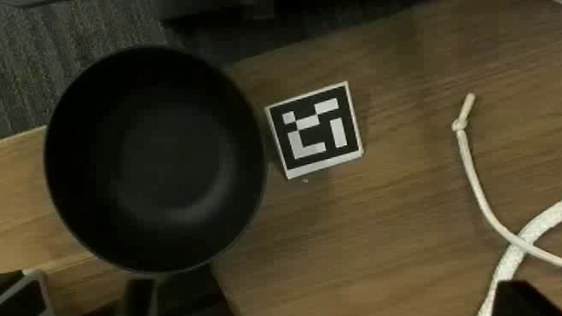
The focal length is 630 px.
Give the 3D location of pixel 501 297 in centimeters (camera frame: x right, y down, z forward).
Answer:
(5.5, 3.5, 16.2)

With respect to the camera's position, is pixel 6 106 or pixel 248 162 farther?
pixel 6 106

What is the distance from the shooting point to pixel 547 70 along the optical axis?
520mm

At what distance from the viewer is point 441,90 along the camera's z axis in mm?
523

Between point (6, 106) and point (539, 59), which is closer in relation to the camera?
point (539, 59)

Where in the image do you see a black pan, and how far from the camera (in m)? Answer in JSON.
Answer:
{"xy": [159, 161], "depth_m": 0.526}

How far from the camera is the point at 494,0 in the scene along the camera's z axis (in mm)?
514

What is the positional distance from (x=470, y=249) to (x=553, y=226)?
6.4 cm

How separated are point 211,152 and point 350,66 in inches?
5.20

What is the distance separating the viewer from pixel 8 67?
4.097 feet

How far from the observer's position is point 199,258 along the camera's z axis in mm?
472

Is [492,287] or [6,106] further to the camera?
[6,106]

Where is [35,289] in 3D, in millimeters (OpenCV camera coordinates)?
(-217, 116, 527)

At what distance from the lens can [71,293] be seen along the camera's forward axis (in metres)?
0.55

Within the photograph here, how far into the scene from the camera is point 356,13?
1.20 m

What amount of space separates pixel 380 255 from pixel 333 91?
0.15 meters

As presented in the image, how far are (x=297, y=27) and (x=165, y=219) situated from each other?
0.76 metres

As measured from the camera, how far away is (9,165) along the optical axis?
53.8cm
